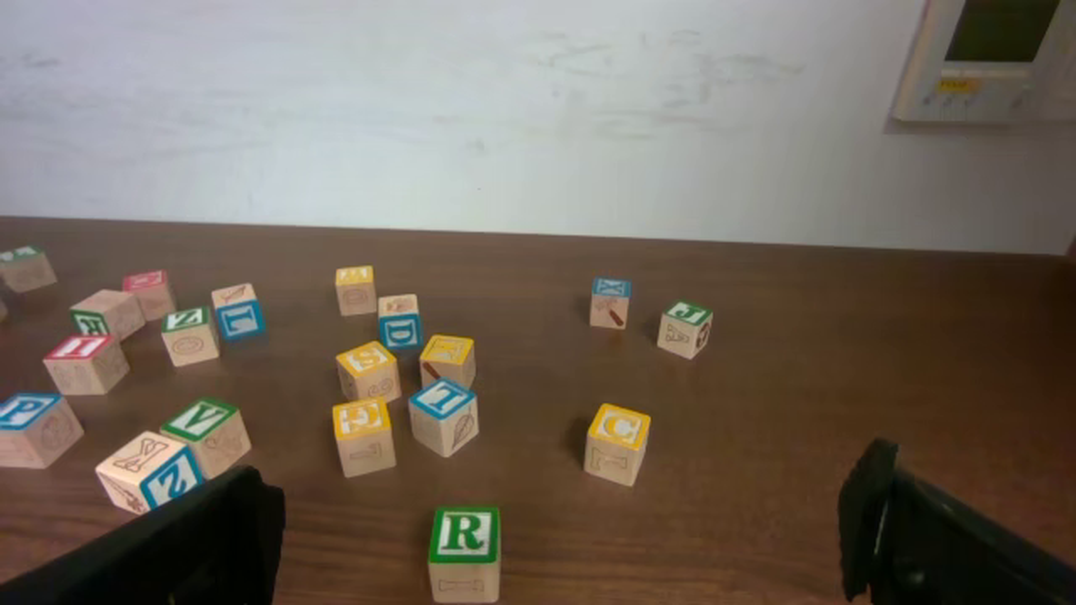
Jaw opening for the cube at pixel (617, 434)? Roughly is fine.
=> About 0.03 metres.
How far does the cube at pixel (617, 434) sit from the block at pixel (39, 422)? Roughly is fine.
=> About 0.33 metres.
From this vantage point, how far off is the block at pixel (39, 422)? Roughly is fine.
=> About 0.31 metres.
